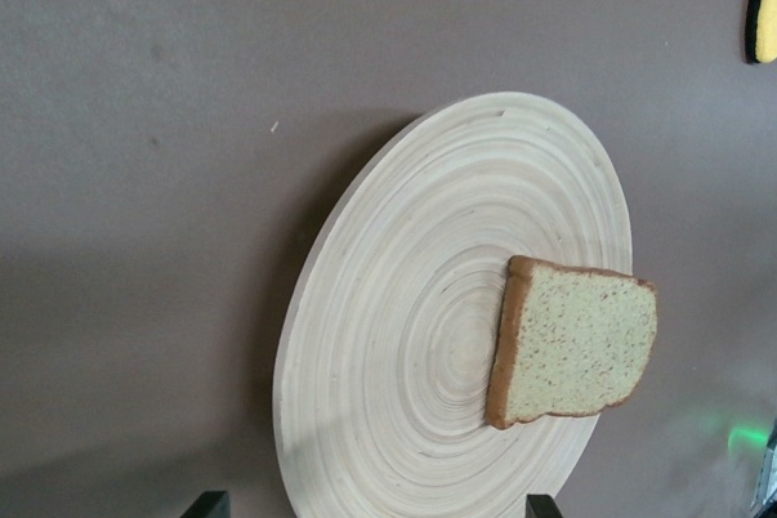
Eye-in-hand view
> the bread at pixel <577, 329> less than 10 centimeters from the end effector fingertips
Nope.
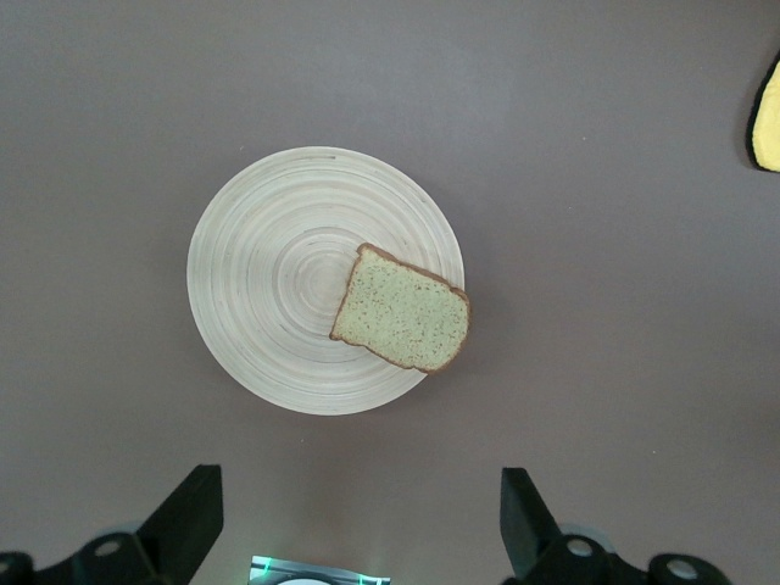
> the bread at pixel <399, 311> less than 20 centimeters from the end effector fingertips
Nope.
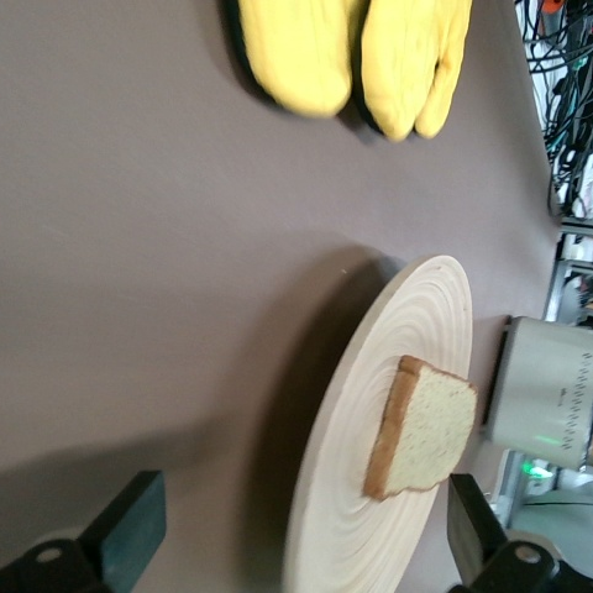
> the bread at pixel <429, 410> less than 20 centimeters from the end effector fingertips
Nope.
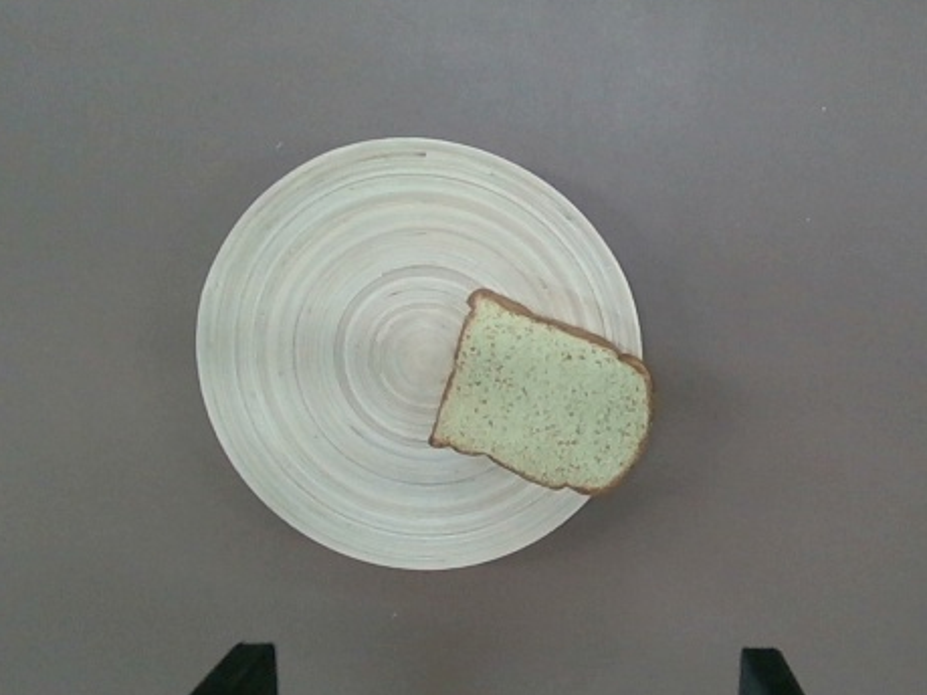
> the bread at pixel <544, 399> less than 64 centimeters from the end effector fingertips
Yep.
